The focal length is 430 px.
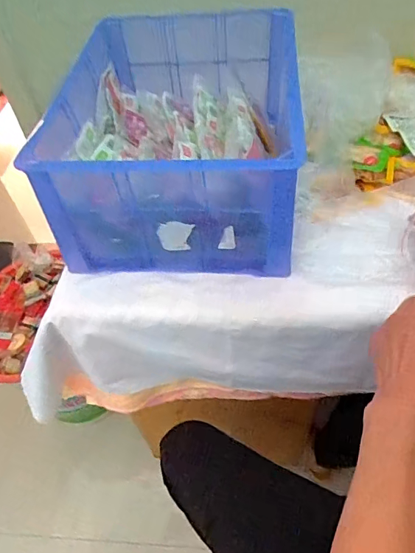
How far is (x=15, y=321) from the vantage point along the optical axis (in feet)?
3.376

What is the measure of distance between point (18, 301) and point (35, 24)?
1.995ft

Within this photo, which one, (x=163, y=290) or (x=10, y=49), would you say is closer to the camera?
(x=163, y=290)

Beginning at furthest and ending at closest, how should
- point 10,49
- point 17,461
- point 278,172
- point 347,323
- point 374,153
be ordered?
1. point 17,461
2. point 10,49
3. point 374,153
4. point 347,323
5. point 278,172

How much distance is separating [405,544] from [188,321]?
1.109ft

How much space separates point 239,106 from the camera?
0.569 meters

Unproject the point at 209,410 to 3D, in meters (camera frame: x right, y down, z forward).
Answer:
(0.005, 0.303, 0.964)

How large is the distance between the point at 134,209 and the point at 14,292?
2.285ft

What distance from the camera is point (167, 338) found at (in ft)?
1.886

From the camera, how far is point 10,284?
3.603ft

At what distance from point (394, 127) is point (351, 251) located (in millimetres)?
295

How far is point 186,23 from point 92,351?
53.1 cm

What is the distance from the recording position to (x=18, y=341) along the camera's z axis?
3.319 ft

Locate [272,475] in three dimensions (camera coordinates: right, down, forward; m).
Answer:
(0.088, 0.270, 0.577)

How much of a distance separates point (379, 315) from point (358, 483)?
0.260 metres

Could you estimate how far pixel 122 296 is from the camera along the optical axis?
575 mm

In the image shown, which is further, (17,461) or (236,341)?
(17,461)

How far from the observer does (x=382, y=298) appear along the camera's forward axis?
535mm

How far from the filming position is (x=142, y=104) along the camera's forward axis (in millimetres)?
701

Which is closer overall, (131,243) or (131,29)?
(131,243)

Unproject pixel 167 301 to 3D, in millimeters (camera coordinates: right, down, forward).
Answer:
(-52, 33, 557)

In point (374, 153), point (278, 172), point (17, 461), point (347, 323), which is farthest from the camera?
point (17, 461)

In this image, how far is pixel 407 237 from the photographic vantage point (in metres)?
0.555
